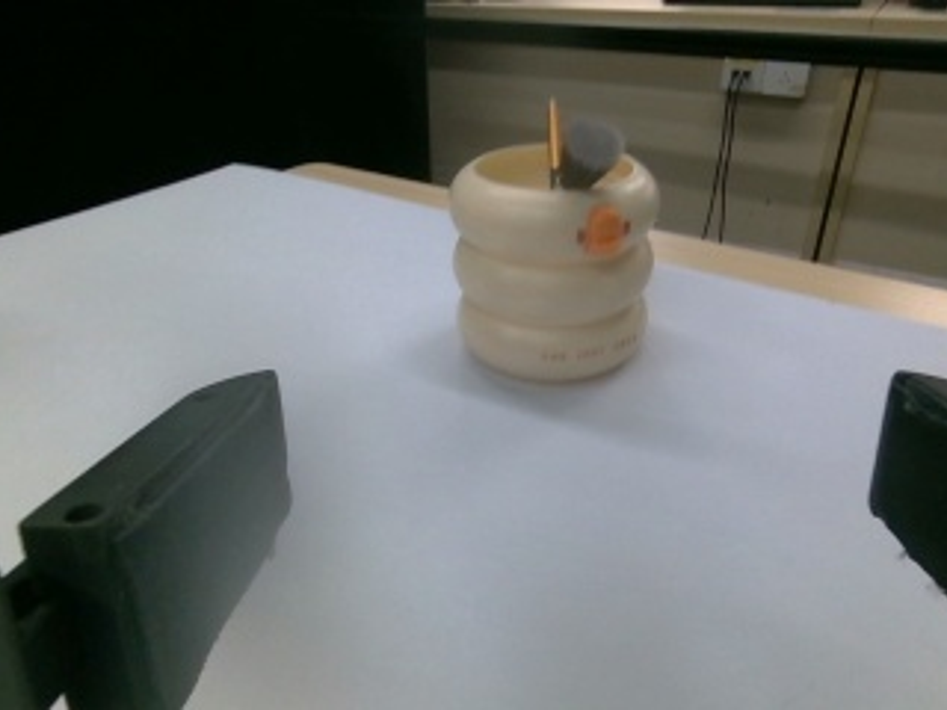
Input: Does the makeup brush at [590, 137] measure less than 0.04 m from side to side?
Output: yes
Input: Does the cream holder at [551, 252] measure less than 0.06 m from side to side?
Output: no
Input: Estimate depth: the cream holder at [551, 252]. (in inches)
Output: It's 11.2 in away.
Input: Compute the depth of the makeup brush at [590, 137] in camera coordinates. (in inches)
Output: 10.5 in or so.
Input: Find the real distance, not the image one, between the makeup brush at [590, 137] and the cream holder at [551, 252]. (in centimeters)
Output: The distance is about 5.1 cm.
